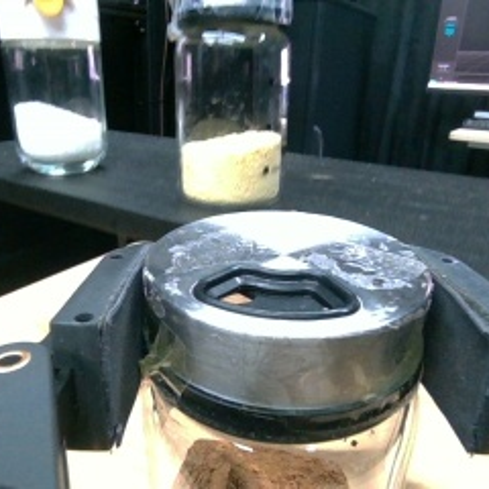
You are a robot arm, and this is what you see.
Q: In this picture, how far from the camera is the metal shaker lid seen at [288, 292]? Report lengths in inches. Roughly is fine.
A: The camera is 3 inches from the metal shaker lid seen at [288, 292].
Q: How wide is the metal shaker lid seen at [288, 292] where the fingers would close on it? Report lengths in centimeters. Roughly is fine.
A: 5 centimeters, roughly.
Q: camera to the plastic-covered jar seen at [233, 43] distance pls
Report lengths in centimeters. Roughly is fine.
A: 20 centimeters from the camera.
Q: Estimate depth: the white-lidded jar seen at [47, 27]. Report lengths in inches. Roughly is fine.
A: The depth is 10 inches.
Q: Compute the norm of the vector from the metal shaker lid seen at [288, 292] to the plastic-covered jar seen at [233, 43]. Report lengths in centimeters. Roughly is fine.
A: Looks like 16 centimeters.
